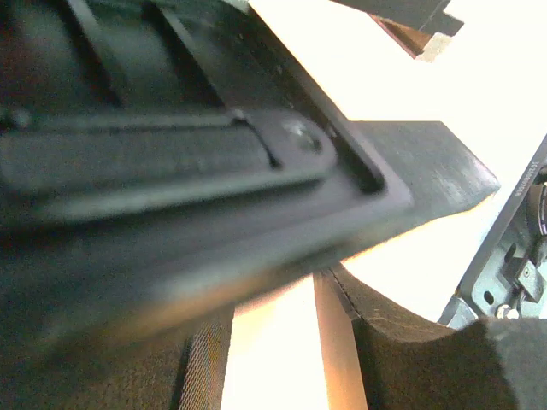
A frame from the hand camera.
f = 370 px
**Measure how far the spot at pixel x=479, y=70 and the spot at pixel x=272, y=363 are from each other. Use cm. Digits only.**
22.7

**What's farther from the viewpoint: the spot at pixel x=355, y=115 or the spot at pixel x=483, y=224?**
spot at pixel x=483, y=224

**If I'm looking through this camera, how far away is the spot at pixel x=444, y=61, in cm? Digits only.**
23.1

